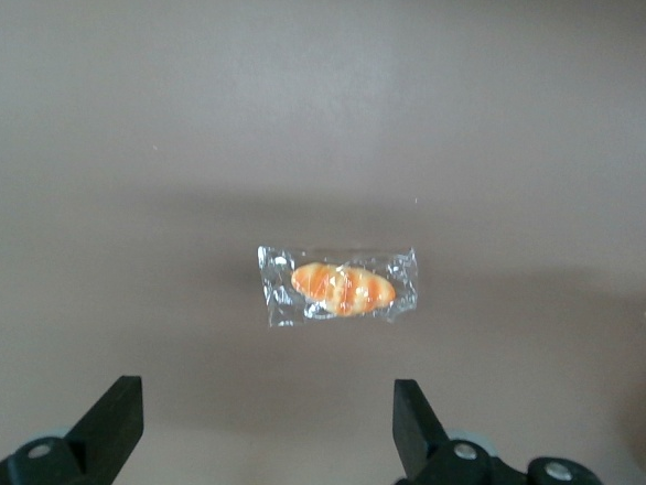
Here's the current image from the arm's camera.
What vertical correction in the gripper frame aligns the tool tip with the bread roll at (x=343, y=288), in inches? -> Down 3.3 in.
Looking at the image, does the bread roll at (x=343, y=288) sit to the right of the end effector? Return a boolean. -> True
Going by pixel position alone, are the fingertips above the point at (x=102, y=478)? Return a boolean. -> True.
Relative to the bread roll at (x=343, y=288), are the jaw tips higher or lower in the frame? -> Lower.
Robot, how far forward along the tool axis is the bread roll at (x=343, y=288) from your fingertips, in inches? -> 14.1 in.
